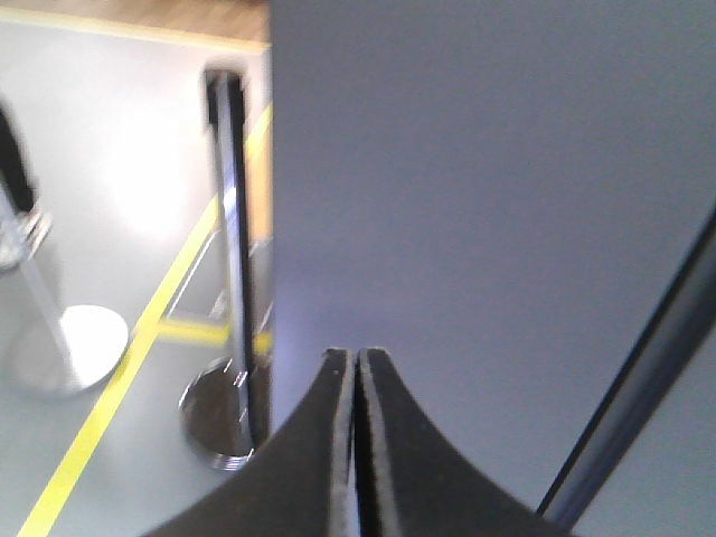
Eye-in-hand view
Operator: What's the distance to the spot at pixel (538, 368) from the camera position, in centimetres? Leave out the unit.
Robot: 59.0
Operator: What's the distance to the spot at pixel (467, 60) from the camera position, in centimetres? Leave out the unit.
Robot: 40.2
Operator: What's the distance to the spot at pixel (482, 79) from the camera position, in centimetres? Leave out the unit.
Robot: 40.9
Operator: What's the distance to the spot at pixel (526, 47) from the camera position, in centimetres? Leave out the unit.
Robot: 39.2
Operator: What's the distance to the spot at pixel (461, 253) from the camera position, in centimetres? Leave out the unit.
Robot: 50.9
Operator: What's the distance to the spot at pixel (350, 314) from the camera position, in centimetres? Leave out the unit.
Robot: 57.2
